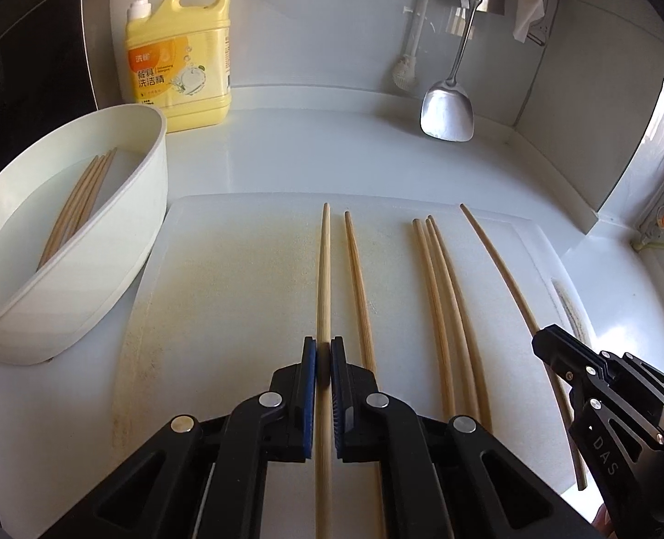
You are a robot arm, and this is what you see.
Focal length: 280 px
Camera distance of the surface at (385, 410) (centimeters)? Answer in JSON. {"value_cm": 7.3}
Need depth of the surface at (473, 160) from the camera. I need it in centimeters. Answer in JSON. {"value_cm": 36.4}
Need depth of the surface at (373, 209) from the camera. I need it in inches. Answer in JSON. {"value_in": 9.1}
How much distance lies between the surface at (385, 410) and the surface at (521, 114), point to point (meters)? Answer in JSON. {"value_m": 0.635}
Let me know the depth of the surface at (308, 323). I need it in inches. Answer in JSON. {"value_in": 6.3}
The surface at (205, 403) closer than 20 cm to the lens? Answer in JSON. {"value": true}
